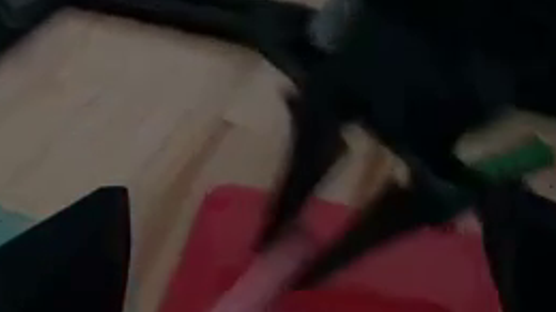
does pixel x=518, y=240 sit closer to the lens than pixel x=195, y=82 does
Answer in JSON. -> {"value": true}
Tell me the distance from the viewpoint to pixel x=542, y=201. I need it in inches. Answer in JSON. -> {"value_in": 4.0}
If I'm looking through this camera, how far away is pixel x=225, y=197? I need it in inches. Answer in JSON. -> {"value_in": 18.8}
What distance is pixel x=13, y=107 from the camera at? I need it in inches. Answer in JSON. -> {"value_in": 24.8}
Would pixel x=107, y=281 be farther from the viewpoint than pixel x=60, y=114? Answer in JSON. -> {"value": false}
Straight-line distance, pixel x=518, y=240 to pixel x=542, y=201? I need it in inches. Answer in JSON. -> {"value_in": 0.3}
